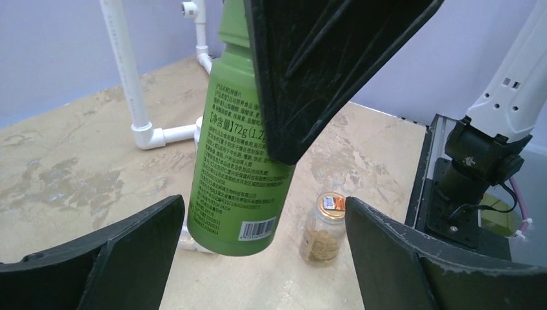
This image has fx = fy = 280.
the green bottle horizontal offset from tool tip (mm; use signs: + is right) ... -8
the green cap along-axis distance ahead of gripper (mm) ... 23
